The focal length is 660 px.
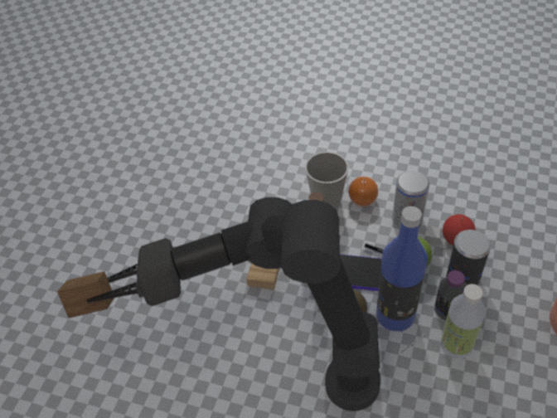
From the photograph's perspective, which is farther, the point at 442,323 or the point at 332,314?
the point at 442,323

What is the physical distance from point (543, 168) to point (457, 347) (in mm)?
543

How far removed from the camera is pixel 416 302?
3.868ft

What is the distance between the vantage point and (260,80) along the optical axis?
1.728 meters

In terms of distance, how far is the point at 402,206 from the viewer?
1332 mm

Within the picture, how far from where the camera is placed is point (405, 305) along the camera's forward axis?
1.166 meters

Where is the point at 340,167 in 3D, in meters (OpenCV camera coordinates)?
(0.131, -0.089, 1.401)

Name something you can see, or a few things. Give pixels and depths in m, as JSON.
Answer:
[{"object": "cup", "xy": [327, 172], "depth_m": 1.428}, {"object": "can", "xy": [470, 255], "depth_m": 1.190}, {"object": "block", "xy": [433, 235], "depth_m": 1.340}]

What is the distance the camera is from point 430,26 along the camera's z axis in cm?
184.6

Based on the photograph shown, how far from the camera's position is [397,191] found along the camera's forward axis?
131.9cm

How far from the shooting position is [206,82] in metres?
1.732

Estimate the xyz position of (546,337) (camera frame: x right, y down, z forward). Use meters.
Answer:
(0.497, 0.239, 1.208)

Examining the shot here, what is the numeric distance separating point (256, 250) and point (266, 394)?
34.2 cm

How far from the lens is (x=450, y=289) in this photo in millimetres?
1183

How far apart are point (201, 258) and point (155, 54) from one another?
3.336ft

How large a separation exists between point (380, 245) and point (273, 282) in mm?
241

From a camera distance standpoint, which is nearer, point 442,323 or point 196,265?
point 196,265
